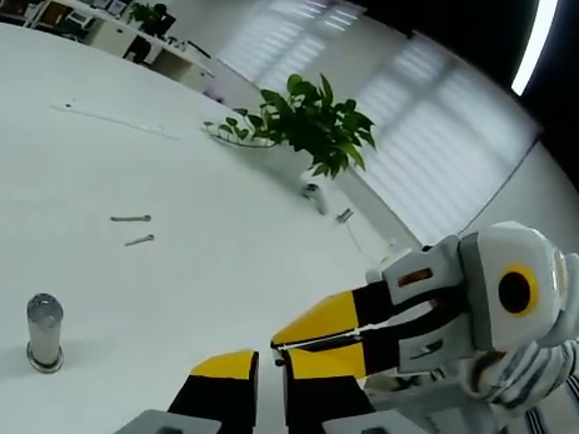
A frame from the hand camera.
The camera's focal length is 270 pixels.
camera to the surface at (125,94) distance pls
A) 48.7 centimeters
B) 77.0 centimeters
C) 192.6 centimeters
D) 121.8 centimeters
A
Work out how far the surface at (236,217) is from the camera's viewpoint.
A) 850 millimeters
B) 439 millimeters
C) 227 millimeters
B
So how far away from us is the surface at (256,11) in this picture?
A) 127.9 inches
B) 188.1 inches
A
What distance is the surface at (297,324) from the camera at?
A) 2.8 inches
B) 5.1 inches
B
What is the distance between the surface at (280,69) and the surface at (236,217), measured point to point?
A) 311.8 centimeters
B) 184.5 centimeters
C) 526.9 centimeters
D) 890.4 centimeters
A
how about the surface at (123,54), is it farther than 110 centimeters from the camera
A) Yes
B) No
A
